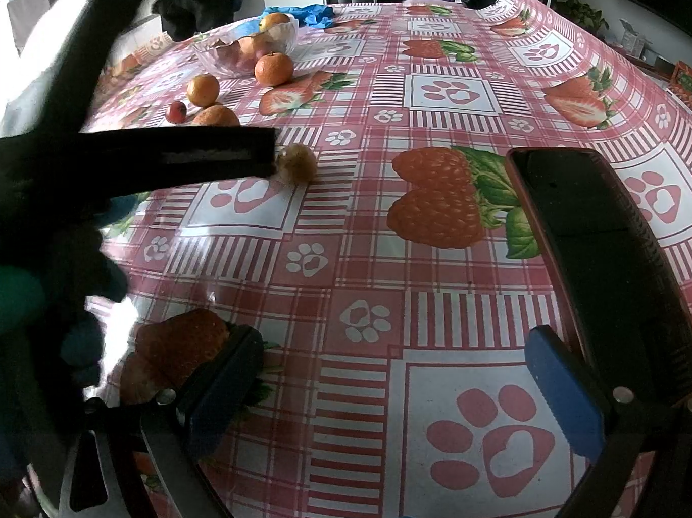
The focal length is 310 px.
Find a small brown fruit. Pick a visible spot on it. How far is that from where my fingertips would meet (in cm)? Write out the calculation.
Where the fingertips would meet: at (395, 327), depth ~ 12.9 cm
Small brown fruit: at (298, 163), depth ~ 15.6 cm
Ahead = object depth - fingertip depth = 15.6 - 12.9 = 2.7 cm
Right of the fingertips ~ -5.1 cm
Down from the fingertips ~ -7.8 cm
Straight-line distance = sqrt(ahead**2 + right**2 + down**2) = sqrt(2.7**2 + (-5.1)**2 + (-7.8)**2) = 9.7 cm
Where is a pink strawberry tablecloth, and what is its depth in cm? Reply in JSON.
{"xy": [451, 89], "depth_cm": 24.1}
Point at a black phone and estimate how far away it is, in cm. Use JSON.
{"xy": [603, 261], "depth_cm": 12.4}
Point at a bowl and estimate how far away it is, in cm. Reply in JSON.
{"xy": [219, 64], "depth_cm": 25.5}
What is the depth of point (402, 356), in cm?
11.2
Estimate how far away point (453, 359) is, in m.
0.110
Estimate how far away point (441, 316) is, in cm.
12.1
